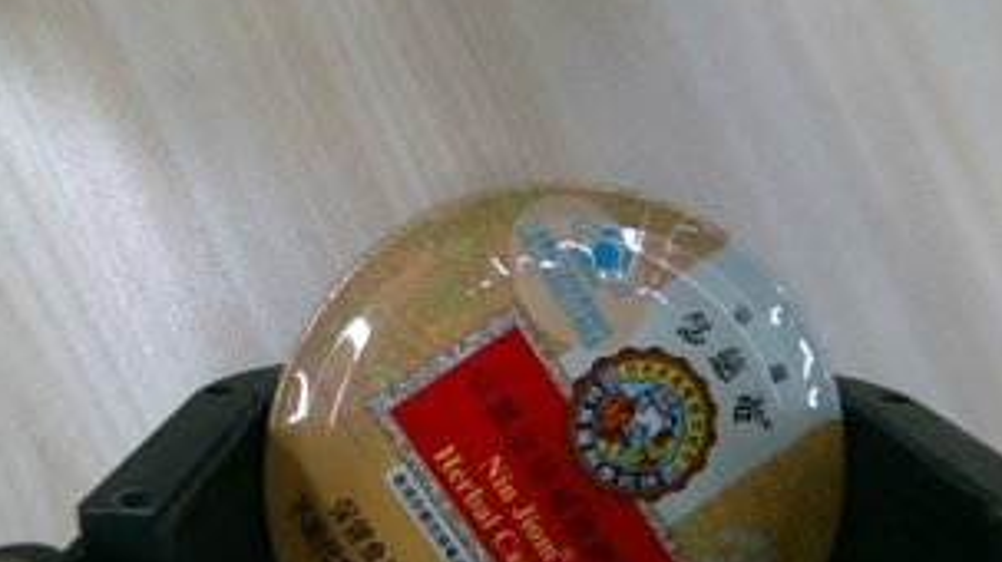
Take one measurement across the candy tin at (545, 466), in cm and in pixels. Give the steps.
Real size ≈ 6.6 cm
Edge pixels: (269, 466), (841, 466)
Size in pixels = 841 − 269 = 572 px
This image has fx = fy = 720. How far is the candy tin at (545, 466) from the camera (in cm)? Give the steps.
Depth = focal length × real size ÷ size in pixels = 720 × 6.6 ÷ 572 = 8.3 cm
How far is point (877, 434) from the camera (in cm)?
8.1
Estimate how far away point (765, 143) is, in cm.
12.0
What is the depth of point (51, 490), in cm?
11.7
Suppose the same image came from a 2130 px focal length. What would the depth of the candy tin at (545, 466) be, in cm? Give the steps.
Depth = focal length × real size ÷ size in pixels = 2130 × 6.6 ÷ 572 = 24.6 cm
